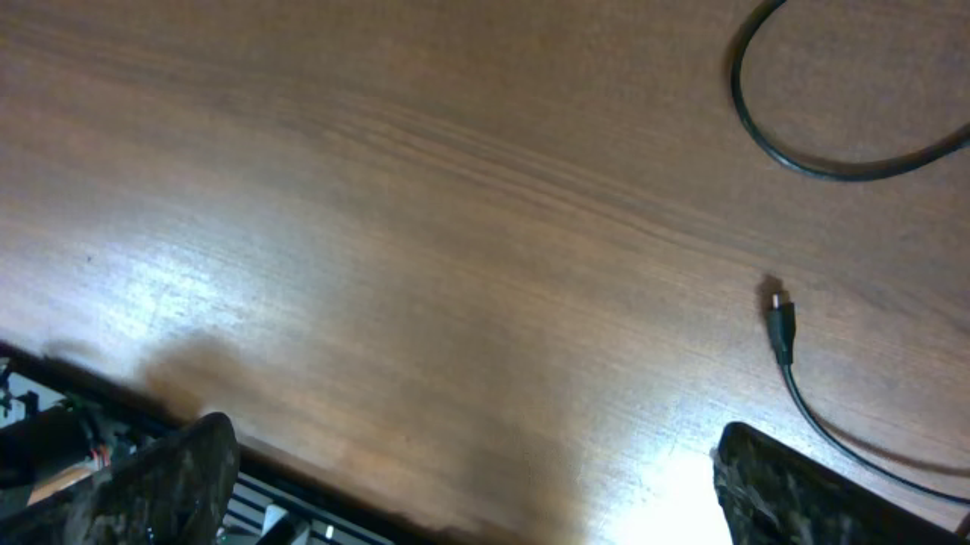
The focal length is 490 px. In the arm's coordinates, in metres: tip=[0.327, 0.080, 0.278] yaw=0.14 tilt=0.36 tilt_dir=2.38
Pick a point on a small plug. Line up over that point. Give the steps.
Small plug: at (779, 317)
Spot straight below the gripper: (570, 260)
Offset right in the image: about 0.146 m
Offset up in the image: about -0.035 m
Image right, in the arm's axes = (cos(yaw), sin(yaw)) = (cos(0.14), sin(0.14)) = (0.990, 0.140)
Image up, in the arm's axes = (-sin(yaw), cos(yaw)) = (-0.140, 0.990)
Move = offset right * image right + offset up * image up = 0.146 * (0.990, 0.140) + (-0.035) * (-0.140, 0.990) = (0.149, -0.014) m
Goal = tip + move = (0.327, 0.080) + (0.149, -0.014) = (0.476, 0.066) m
Length of the move = sqrt(0.149^2 + (-0.014)^2) = 0.150 m
Already lined up (within 0.02 m)? 0.150 >= 0.02, so no
